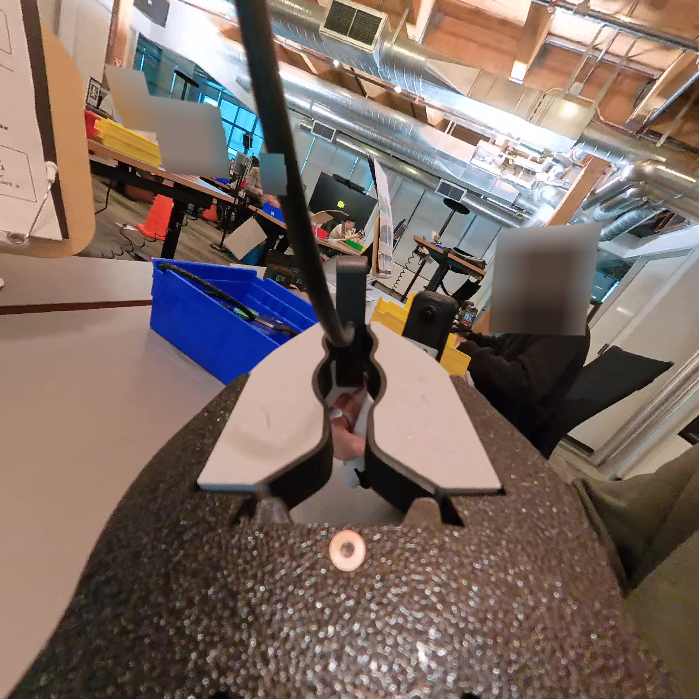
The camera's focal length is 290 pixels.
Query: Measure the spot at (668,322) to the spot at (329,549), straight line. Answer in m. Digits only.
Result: 4.51
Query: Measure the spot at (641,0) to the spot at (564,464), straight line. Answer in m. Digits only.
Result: 3.86
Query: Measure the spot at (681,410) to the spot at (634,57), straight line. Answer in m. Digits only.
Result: 3.29
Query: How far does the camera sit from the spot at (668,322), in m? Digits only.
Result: 3.07
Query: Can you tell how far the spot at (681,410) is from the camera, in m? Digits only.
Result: 2.68
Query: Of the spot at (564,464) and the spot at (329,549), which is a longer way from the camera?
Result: spot at (564,464)
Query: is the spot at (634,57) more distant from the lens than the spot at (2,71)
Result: Yes
